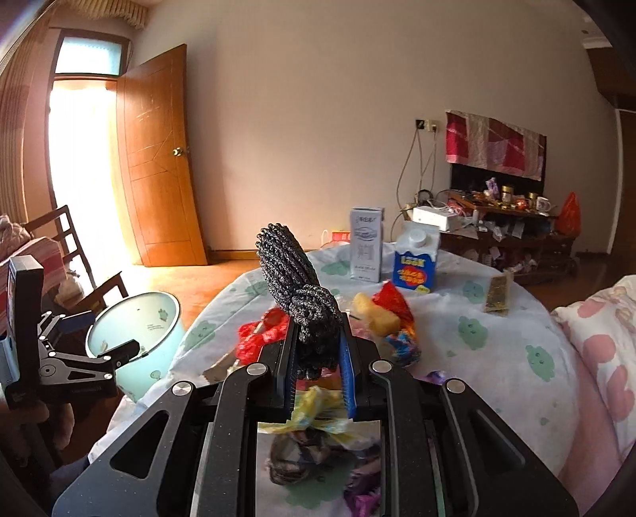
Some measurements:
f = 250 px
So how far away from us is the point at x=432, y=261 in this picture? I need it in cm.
36.8 cm

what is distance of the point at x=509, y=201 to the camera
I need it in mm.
1203 mm

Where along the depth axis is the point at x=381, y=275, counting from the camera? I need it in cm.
45.5 cm

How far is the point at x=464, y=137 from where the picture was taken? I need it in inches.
48.5 in

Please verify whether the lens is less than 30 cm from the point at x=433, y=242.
Nope

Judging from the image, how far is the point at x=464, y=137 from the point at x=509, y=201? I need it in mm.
517 mm

